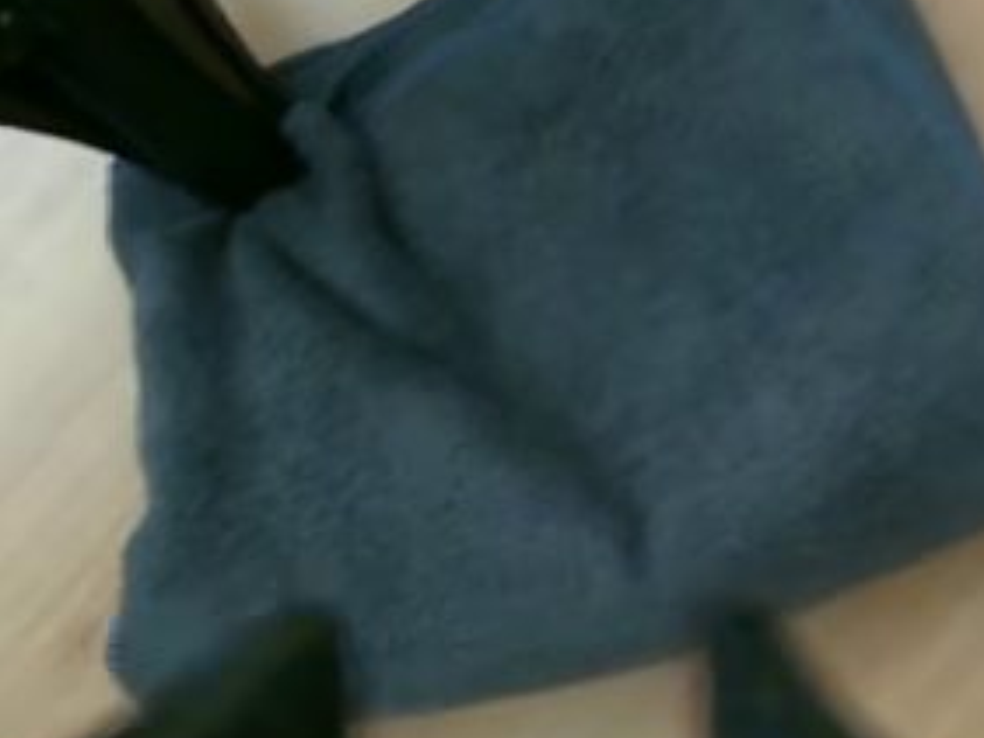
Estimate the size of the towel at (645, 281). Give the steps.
Real span ≈ 20.8 cm
Edges: (125, 567), (960, 109)
Apparent span = √((960 - 125)² + (567 - 109)²) = 952 px
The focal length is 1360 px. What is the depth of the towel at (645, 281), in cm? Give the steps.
Depth = focal length × real span / apparent span = 1360 × 20.8 / 952 = 29.7 cm
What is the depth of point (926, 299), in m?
0.275
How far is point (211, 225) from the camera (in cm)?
32.2
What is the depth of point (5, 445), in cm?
33.0
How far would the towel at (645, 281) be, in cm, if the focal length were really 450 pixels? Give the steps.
Depth = focal length × real span / apparent span = 450 × 20.8 / 952 = 9.8 cm
